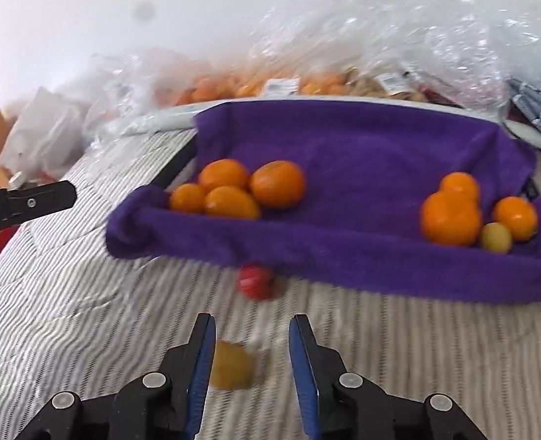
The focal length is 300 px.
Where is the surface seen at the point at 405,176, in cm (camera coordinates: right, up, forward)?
(11.9, 4.0, 24.7)

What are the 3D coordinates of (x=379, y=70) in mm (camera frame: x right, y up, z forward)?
(148, 202, 354)

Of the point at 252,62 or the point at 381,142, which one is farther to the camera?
the point at 252,62

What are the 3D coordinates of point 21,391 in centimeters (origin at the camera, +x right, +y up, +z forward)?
(-18.4, -12.4, 13.9)

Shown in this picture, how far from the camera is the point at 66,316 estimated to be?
0.19 meters

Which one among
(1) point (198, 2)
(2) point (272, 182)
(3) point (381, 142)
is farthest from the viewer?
(1) point (198, 2)

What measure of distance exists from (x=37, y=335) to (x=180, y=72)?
0.39 metres

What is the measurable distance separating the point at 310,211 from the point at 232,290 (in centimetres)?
8.7

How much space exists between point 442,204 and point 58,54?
2.482ft

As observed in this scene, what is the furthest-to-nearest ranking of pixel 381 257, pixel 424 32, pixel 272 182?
pixel 424 32
pixel 272 182
pixel 381 257

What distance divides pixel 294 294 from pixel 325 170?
13.1cm

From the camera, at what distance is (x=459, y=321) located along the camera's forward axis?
0.15m

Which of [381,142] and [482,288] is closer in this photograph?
[482,288]

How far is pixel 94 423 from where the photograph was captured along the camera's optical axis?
0.06m

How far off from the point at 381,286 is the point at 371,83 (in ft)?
0.96

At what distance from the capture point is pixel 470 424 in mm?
51

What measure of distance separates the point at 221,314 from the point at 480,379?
0.16 metres

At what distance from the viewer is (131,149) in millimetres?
395

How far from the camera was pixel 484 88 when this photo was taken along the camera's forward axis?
0.28 metres

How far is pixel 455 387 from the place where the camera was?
12.2 cm

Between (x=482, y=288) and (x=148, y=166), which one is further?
(x=148, y=166)

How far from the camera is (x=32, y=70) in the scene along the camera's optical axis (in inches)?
20.24

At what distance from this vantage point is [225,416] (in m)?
0.13
